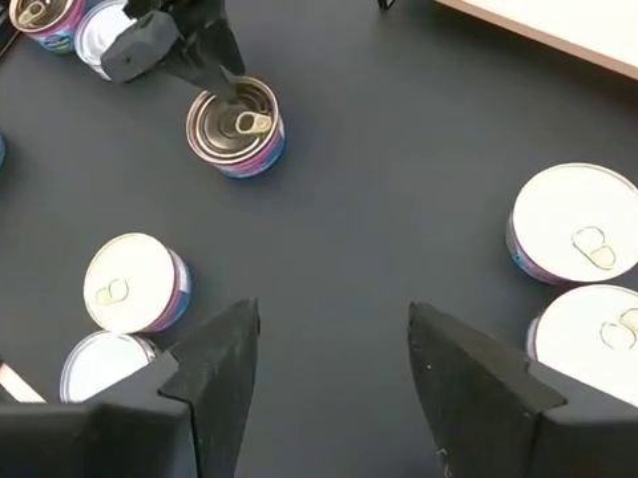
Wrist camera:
how far apart the spot at pixel (154, 190) and the spot at pixel (257, 67)
A: 6.5 in
B: 1.5 in
C: 3.1 in
=> A: 6.5 in
What is the distance between the camera and the spot at pixel (616, 32)?
A: 58.2 in
B: 27.9 in
C: 6.4 in
D: 13.3 in
=> D: 13.3 in
From where this photo was taken, how far away is the spot at pixel (568, 110)?
A: 8.0 in
B: 14.7 in
C: 4.3 in
D: 2.4 in
=> B: 14.7 in
Please report the distance between the lens and the spot at pixel (174, 295).
A: 6.9 in
B: 1.6 in
C: 3.4 in
D: 14.0 in
=> D: 14.0 in
